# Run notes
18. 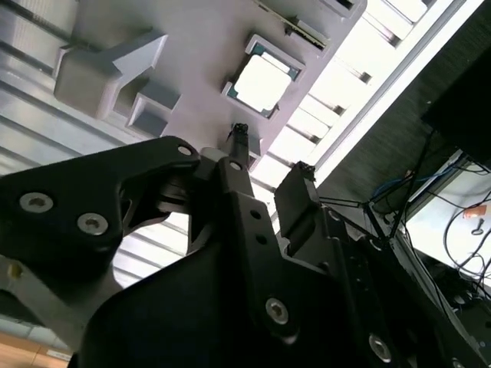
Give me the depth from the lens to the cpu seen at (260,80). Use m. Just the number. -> 0.281
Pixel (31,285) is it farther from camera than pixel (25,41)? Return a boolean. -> false
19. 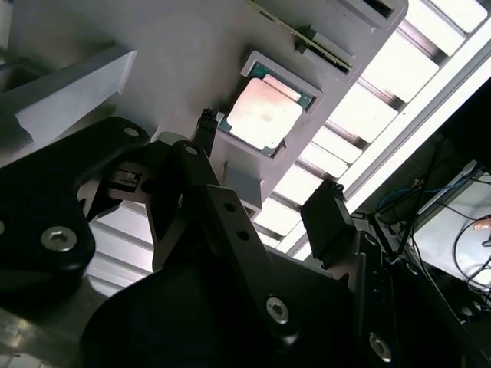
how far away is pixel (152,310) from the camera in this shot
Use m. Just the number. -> 0.059
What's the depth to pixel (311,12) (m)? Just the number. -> 0.191
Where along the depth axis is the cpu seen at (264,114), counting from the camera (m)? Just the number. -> 0.212
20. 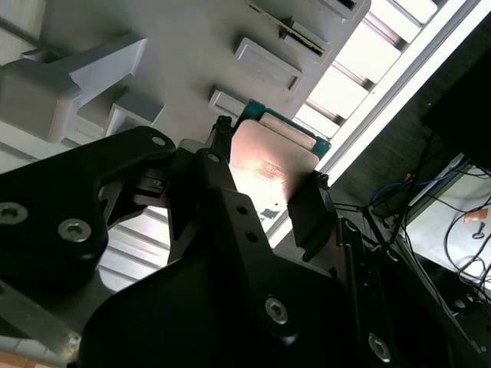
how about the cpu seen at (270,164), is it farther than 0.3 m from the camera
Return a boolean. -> false
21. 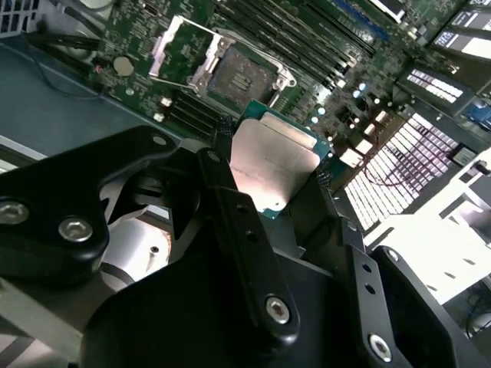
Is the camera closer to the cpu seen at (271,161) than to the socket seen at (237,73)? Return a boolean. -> true
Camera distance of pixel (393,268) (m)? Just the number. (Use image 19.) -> 0.105
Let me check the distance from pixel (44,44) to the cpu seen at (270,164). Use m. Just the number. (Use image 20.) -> 0.230
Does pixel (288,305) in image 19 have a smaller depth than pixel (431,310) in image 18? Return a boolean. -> true
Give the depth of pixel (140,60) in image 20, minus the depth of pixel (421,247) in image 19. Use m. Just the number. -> -1.024
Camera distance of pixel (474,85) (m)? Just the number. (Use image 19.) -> 0.222
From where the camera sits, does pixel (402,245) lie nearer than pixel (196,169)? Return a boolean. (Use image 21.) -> false
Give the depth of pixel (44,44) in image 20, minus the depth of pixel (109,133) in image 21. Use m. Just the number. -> -0.056
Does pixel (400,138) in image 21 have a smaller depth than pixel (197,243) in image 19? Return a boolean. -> false
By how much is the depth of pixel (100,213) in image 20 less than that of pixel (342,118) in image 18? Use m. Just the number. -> 0.252
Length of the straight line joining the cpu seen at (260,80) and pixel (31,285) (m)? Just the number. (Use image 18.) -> 0.255
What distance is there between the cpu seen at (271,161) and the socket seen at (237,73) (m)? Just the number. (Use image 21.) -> 0.209
